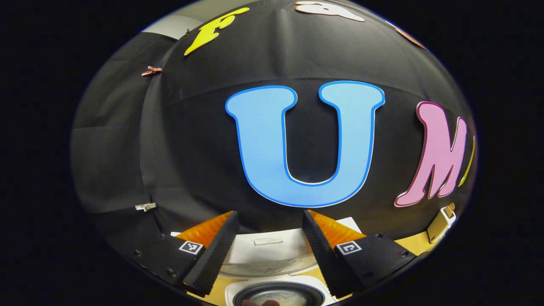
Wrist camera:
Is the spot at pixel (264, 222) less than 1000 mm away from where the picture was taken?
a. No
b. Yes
b
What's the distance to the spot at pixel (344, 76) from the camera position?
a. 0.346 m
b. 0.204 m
b
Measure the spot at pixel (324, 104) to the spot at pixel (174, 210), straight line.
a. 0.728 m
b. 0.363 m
a
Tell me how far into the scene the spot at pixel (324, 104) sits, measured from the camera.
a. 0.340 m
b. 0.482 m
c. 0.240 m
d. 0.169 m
c
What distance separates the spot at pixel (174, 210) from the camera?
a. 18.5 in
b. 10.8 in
a
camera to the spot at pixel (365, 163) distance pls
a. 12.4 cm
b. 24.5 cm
b
